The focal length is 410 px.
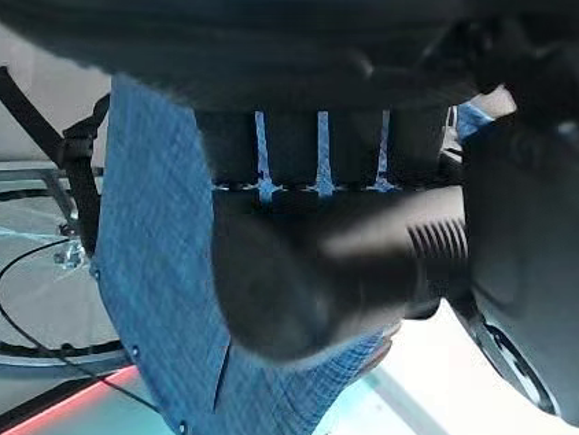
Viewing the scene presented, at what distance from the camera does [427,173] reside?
124 mm

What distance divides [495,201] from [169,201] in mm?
263

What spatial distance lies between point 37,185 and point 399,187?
0.957 meters

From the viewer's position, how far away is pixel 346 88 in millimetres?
70

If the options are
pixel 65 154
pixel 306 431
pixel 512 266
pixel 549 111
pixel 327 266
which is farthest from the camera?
pixel 65 154

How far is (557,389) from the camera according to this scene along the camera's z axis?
0.078 meters

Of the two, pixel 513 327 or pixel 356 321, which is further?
pixel 356 321

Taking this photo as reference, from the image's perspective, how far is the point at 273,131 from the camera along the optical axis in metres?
0.113

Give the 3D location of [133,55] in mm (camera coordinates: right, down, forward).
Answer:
(-21, -22, 62)

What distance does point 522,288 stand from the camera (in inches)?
2.90

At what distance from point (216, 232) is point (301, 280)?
0.097ft

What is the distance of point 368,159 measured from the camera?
0.123 meters

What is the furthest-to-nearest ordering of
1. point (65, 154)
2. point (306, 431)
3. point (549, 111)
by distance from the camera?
point (65, 154) → point (306, 431) → point (549, 111)

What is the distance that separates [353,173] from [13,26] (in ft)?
0.291

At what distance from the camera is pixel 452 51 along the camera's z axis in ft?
0.202

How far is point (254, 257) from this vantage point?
0.126m

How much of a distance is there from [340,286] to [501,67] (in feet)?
0.238

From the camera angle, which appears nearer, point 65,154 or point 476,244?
point 476,244

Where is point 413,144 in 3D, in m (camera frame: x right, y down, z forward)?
(0.036, -0.021, 0.118)

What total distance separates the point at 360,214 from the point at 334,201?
0.039ft

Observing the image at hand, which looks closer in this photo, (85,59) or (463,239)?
(85,59)

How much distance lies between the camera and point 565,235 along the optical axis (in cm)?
5.7

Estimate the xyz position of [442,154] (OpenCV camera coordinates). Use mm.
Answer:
(48, -20, 127)
